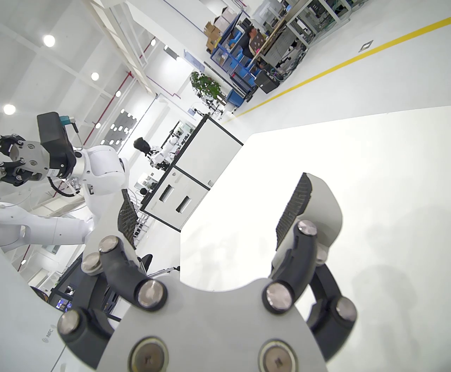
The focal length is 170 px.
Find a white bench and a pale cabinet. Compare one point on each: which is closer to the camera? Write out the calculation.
White bench: pixel (369, 159), depth ≈ 24.5 cm
Pale cabinet: pixel (215, 144), depth ≈ 102.5 cm
Compare the depths: 24.5 < 102.5
Closer to the camera: white bench
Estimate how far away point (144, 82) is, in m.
4.931
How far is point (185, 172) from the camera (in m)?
1.034
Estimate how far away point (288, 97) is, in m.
2.712
